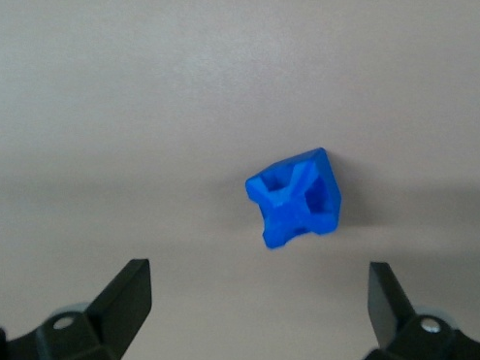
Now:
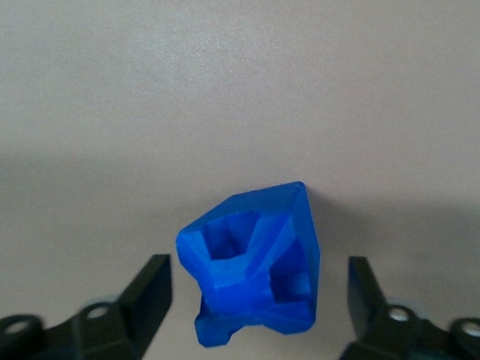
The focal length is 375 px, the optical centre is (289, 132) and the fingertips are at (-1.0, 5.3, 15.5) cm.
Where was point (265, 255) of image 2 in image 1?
[302, 187]
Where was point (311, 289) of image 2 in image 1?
[333, 207]
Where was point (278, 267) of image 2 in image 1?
[310, 192]
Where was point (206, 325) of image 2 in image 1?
[269, 233]
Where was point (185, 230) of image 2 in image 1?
[249, 179]
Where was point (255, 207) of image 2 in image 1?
[291, 162]
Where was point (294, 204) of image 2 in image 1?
[317, 158]
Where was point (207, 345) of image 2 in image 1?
[271, 248]
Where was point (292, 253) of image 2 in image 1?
[317, 184]
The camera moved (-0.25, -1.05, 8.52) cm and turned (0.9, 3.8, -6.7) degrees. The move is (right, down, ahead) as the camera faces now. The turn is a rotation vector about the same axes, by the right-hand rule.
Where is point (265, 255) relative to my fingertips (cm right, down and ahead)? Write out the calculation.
Match in image 1: (302, 187)
Lens distortion: small
Without the rotation = (302, 187) rotated by (-0.9, -3.8, 6.7) degrees = (270, 193)
Disparity in y = 193 − 255 = -62 px
Pixels from centre = 193 − 132 = 61 px
Depth = (focal length × move down − pixels from centre × move ahead) / disparity = (375 × (-1.05) − 61 × 8.52) / (-62) = (-393.75 − 519.72) / (-62) = -913.47 / (-62) = 14.7 cm
Right of the camera = (x − centre x) × depth / focal length = (265 − 289) × 14.7 / 375 = -0.9 cm
Down from the camera = (y − centre y) × depth / focal length = (255 − 132) × 14.7 / 375 = 4.8 cm
Offset = (right, down, depth) − fingertips = (-0.9, 4.8, 14.7) − (-1.0, 5.3, 15.5) = (0.1, -0.5, -0.8) cm
Between the fingers? yes
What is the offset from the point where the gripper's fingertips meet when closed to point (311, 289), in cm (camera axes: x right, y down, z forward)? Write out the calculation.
Match in image 1: (333, 207)
Lens distortion: small
Without the rotation = (333, 207) rotated by (-0.9, -3.8, 6.7) degrees = (299, 216)
Disparity in y = 216 − 289 = -73 px
Pixels from centre = 216 − 132 = 84 px
Depth = (focal length × move down − pixels from centre × move ahead) / disparity = (375 × (-1.05) − 84 × 8.52) / (-73) = (-393.75 − 715.68) / (-73) = -1109.43 / (-73) = 15.2 cm
Right of the camera = (x − centre x) × depth / focal length = (311 − 289) × 15.2 / 375 = 0.9 cm
Down from the camera = (y − centre y) × depth / focal length = (289 − 132) × 15.2 / 375 = 6.4 cm
Offset = (right, down, depth) − fingertips = (0.9, 6.4, 15.2) − (-1.0, 5.3, 15.5) = (1.9, 1.1, -0.3) cm
Between the fingers? maybe
